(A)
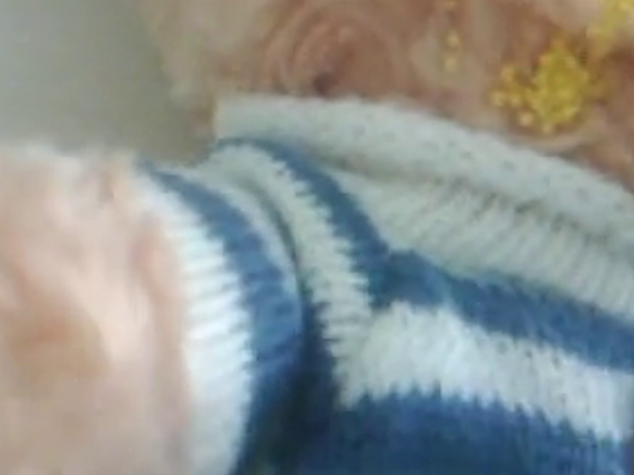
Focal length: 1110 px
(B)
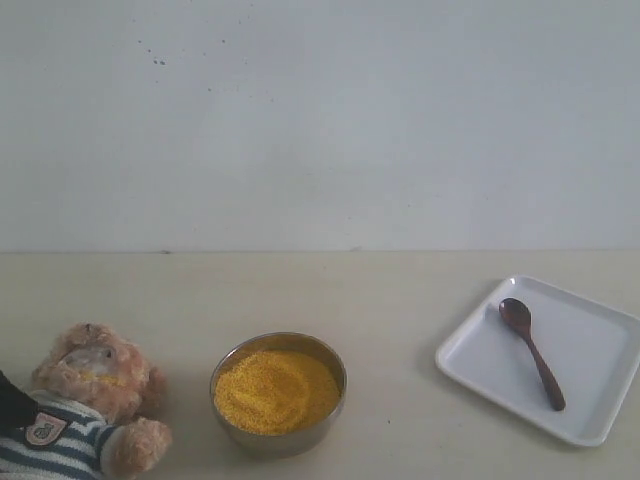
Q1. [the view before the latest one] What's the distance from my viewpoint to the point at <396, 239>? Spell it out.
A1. one hundred twenty-two millimetres

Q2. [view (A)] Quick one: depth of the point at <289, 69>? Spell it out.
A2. one hundred forty-four millimetres

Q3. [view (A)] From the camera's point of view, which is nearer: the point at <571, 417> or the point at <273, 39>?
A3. the point at <571, 417>

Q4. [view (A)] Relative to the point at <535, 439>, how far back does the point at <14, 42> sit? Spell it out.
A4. seventy-six millimetres

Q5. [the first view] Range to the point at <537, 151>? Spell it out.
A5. one hundred thirty-one millimetres

